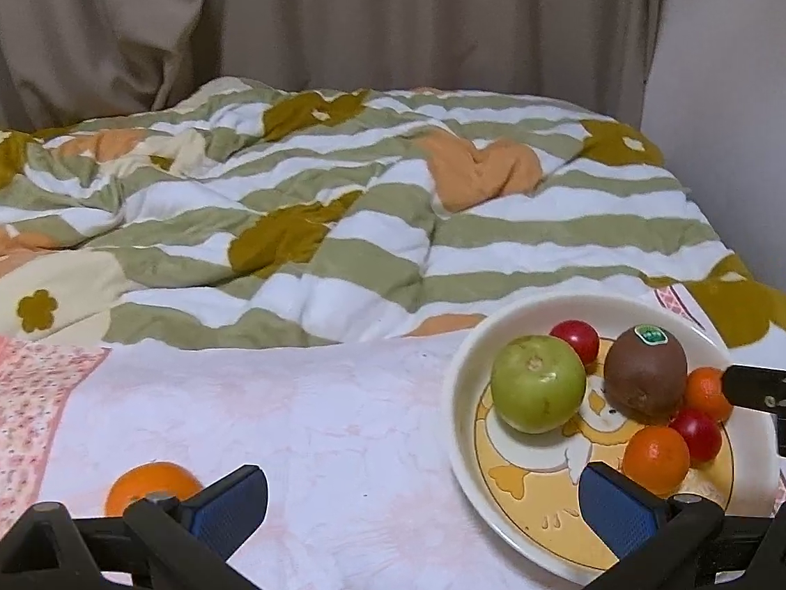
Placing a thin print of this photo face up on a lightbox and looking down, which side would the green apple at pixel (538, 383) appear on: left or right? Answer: right
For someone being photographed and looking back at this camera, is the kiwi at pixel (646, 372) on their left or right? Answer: left
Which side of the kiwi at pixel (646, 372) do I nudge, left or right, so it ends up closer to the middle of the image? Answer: right
